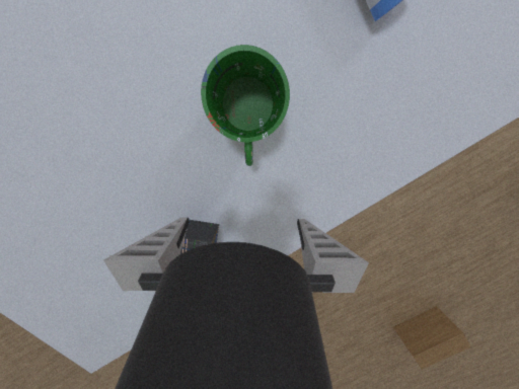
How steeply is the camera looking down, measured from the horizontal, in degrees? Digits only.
71
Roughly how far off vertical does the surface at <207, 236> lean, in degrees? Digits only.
1
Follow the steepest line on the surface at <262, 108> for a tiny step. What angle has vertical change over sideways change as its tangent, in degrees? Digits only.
0
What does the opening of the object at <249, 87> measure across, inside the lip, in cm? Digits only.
8.2
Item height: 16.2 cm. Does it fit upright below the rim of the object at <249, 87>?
no
